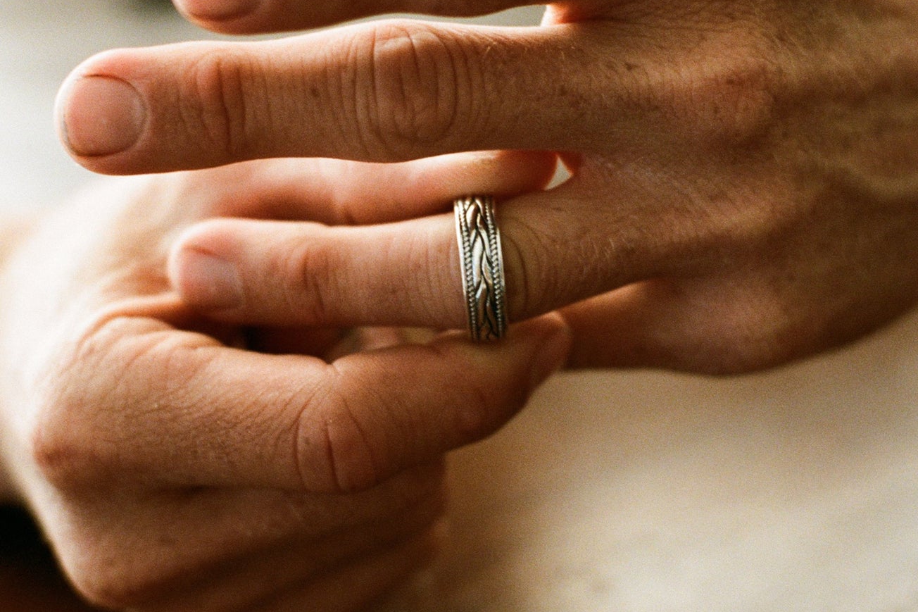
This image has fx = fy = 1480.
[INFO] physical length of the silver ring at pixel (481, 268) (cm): 2.2
